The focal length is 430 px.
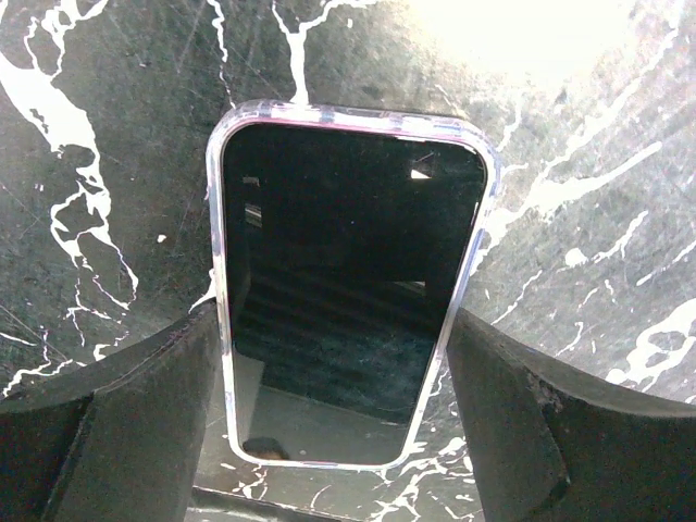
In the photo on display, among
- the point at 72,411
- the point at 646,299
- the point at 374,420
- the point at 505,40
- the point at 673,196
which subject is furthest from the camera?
the point at 374,420

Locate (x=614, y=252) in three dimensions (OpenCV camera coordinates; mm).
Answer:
(89, -4, 136)

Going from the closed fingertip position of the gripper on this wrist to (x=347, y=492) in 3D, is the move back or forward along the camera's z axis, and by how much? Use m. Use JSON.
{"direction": "forward", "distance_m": 0.076}

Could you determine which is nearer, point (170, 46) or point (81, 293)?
point (170, 46)

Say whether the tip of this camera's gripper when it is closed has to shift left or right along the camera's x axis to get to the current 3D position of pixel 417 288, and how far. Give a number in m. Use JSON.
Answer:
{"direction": "right", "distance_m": 0.026}

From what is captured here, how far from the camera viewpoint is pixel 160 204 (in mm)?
125

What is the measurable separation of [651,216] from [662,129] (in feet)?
0.09

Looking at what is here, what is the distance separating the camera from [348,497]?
22.9 cm

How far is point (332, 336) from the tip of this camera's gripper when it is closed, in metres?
0.008

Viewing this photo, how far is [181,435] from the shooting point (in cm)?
11.0

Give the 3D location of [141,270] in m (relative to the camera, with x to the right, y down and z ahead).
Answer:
(-0.065, 0.002, 0.139)

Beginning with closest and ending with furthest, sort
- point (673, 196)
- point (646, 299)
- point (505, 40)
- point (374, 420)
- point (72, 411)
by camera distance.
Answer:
point (72, 411) < point (505, 40) < point (673, 196) < point (646, 299) < point (374, 420)

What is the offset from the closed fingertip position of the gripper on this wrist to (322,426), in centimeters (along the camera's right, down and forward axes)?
(-0.5, 4.8, 2.3)

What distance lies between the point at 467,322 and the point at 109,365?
96 millimetres

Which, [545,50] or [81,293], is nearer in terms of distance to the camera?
[545,50]

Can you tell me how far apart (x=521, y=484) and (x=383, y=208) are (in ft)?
0.24

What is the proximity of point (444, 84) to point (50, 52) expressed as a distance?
0.315 ft

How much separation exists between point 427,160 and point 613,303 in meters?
0.09

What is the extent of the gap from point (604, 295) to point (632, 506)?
10.2cm

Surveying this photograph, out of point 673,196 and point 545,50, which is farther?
point 673,196

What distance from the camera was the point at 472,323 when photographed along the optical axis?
0.13 meters

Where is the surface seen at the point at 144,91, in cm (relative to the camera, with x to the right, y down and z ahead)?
(-4.9, -4.4, 10.6)

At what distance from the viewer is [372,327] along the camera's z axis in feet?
0.47

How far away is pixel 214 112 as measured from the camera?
0.11 meters

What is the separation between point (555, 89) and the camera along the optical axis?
10.7 cm

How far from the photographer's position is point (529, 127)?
112 millimetres

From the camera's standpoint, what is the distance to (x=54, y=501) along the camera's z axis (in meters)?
0.07
